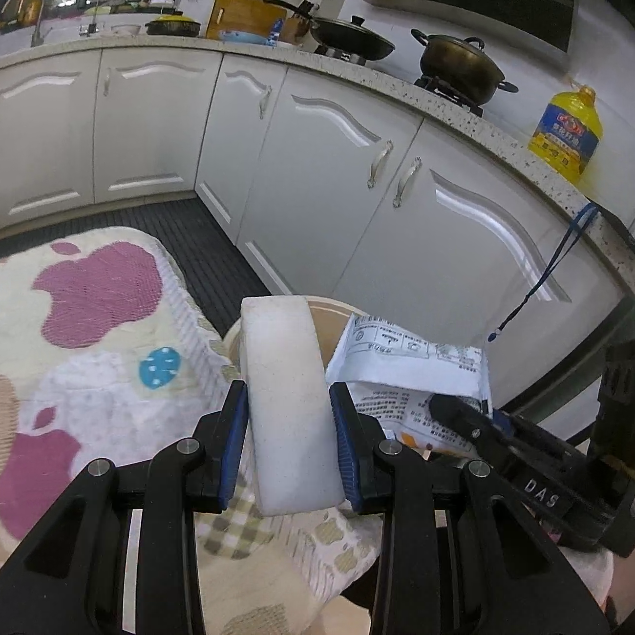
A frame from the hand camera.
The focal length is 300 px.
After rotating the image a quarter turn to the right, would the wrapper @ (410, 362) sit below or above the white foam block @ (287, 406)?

Below.

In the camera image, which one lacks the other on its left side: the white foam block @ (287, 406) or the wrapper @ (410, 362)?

The white foam block.

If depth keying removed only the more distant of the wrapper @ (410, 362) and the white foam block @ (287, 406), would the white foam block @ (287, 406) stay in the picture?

Yes.

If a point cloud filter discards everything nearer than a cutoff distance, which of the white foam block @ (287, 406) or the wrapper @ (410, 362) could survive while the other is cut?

The wrapper.

